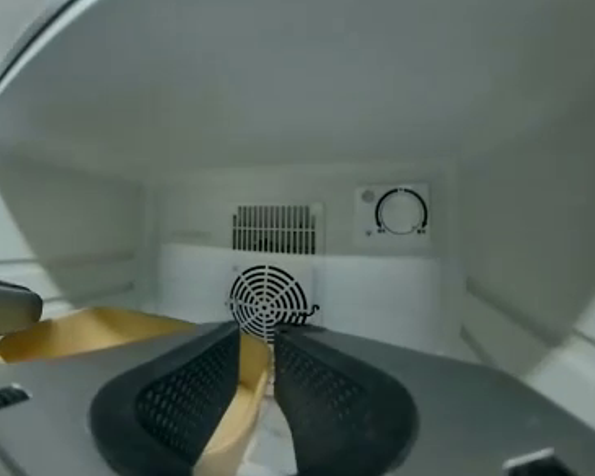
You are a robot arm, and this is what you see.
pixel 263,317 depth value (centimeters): 23.8
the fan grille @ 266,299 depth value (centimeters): 23.7
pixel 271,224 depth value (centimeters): 23.9
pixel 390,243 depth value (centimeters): 21.3
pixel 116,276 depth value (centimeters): 24.2
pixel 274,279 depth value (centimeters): 23.6
